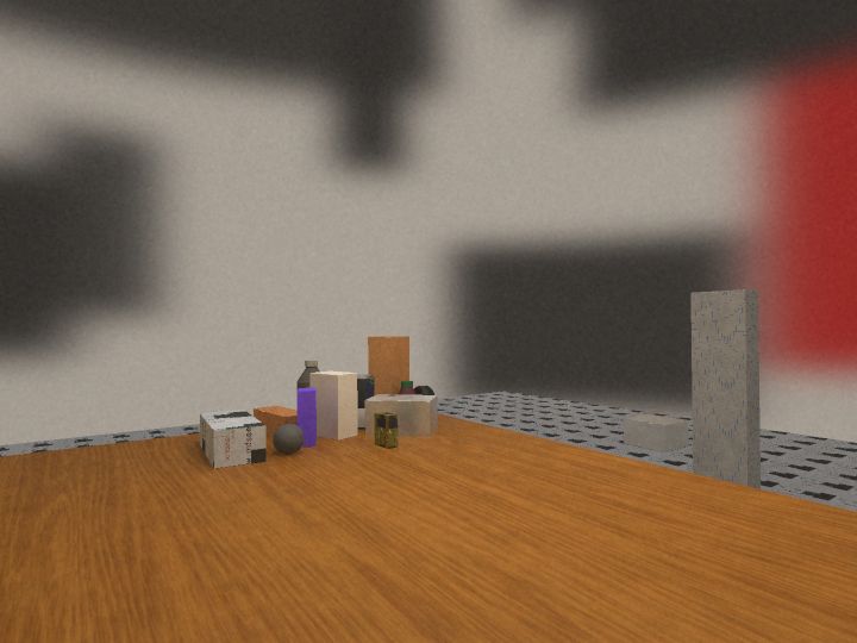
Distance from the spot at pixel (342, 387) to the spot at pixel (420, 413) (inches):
7.0
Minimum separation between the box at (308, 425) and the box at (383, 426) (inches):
4.6
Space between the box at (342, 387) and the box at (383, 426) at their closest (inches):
3.6
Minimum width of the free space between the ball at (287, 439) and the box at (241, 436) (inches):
0.8
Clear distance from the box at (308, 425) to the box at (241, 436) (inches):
3.0
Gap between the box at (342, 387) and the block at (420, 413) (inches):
0.7
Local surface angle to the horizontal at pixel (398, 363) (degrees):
90
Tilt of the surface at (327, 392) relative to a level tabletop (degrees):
90
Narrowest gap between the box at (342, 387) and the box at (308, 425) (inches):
1.2
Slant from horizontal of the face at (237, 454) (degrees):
90
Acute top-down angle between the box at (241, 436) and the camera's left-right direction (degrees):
60
